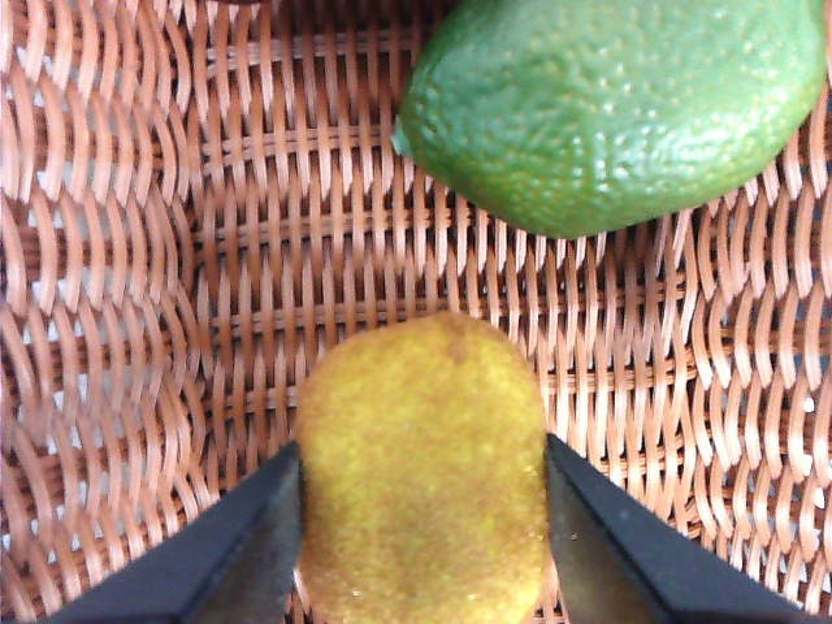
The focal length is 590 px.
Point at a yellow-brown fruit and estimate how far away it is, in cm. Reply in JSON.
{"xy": [421, 467], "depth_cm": 11.2}
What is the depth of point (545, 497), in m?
0.113
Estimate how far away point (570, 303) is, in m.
0.156
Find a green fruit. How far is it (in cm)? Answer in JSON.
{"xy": [611, 104], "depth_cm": 10.3}
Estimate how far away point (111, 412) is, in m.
0.133
